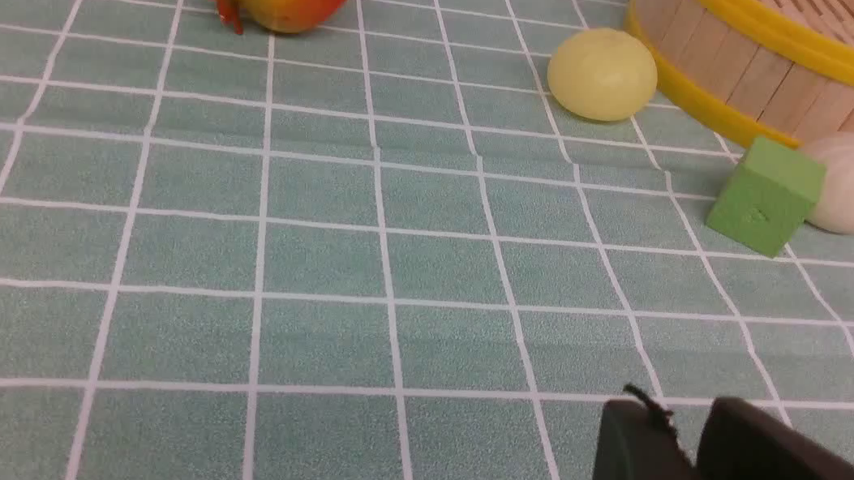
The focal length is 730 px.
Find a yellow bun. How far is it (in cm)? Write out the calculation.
Pixel: (601, 75)
Edges: (547, 75), (657, 75)
Size in the image = 657 - 547 = 110 px
Physical size ~ 5.6 cm
Distance = focal length * physical size / size in the image = 730 * 5.6 / 110 = 37.2 cm
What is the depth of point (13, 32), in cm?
33.5
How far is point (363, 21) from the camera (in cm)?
40.9
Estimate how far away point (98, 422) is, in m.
0.21
